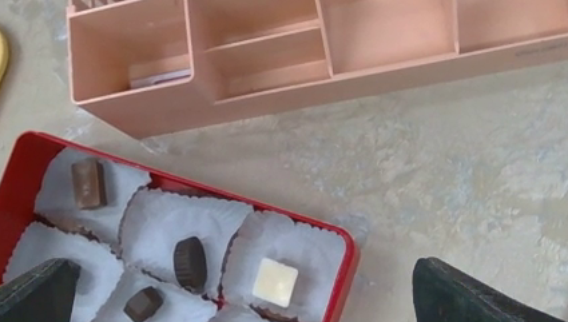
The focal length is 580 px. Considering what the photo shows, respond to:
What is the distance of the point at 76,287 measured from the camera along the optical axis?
41.6 cm

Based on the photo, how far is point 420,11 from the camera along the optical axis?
0.408 m

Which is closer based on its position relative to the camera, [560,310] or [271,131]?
[560,310]

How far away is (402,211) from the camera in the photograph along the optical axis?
1.315 feet

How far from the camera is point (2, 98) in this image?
48.4 centimetres

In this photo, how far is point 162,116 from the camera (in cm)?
41.1

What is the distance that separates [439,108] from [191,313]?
8.81 inches

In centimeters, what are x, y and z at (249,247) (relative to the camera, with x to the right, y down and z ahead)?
(-2.5, 6.1, 40.3)

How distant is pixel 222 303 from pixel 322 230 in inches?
3.43

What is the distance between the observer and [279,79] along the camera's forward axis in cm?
42.7

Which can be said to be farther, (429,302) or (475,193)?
(475,193)

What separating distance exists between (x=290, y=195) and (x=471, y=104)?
0.138 metres

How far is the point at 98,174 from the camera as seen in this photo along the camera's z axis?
0.431m

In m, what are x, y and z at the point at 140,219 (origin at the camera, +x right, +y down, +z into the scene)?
(-0.106, 0.044, 0.423)

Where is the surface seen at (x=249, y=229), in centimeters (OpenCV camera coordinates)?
(-2.5, 4.8, 40.5)

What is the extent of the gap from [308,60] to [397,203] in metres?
0.119

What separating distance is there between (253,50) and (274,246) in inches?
5.28

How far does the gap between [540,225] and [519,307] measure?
301mm

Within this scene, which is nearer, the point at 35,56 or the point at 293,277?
the point at 293,277

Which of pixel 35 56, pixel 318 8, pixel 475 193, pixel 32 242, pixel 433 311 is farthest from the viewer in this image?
pixel 35 56

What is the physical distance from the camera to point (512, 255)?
1.252 ft

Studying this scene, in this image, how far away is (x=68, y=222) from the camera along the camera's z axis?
43.2 centimetres

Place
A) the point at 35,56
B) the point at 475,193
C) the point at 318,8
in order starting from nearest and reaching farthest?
the point at 318,8 → the point at 475,193 → the point at 35,56
